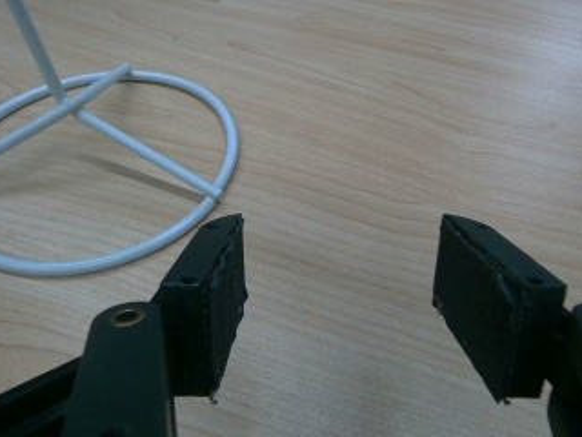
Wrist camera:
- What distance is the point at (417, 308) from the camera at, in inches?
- Roughly 5.9 in.
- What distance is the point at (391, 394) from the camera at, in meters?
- Its depth is about 0.131 m.
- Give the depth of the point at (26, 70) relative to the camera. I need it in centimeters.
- 24.1 cm.
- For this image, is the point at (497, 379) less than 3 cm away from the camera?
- no
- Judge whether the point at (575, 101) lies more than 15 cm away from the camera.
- yes
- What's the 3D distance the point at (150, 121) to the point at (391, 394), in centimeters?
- Approximately 17.8 cm.
